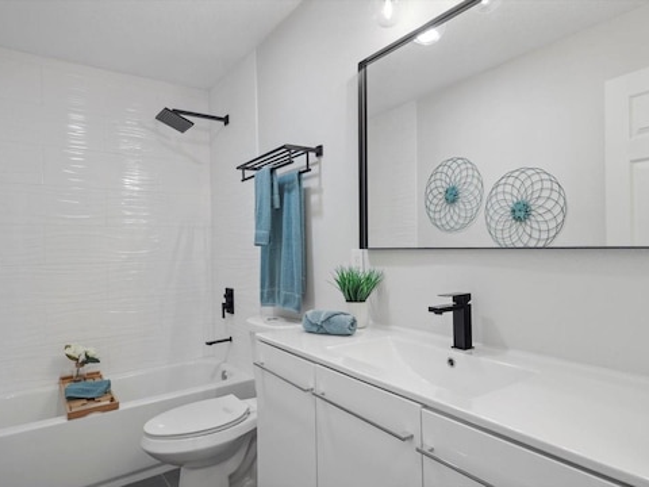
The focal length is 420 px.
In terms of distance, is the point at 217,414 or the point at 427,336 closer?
the point at 427,336

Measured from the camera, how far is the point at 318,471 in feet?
3.95

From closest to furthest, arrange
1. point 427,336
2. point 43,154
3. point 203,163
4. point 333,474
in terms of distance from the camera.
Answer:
1. point 333,474
2. point 427,336
3. point 43,154
4. point 203,163

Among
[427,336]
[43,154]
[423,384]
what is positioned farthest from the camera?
[43,154]

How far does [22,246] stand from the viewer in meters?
2.54

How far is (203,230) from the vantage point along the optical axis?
3178 millimetres

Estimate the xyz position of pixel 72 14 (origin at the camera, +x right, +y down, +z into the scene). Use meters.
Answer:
(-1.29, -1.18, 2.15)

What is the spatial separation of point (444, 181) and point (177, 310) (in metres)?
2.32

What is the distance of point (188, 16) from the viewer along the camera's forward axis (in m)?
2.19

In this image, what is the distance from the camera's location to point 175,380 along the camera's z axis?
9.73 feet

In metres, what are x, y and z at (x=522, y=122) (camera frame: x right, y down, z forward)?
(0.57, -0.35, 1.19)

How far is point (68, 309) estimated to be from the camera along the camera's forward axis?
8.74ft

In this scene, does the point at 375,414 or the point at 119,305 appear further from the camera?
the point at 119,305

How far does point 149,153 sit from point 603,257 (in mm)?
2814

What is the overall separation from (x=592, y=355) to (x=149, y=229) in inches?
107

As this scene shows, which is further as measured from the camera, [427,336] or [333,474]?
[427,336]

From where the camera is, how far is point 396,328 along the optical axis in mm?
1588

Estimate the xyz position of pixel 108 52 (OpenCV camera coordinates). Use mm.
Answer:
(-1315, -1168, 2552)

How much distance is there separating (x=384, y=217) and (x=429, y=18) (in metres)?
0.72

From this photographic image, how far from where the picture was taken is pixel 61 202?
105 inches

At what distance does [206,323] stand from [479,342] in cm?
234

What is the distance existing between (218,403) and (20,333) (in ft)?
4.59

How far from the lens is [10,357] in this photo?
250 centimetres
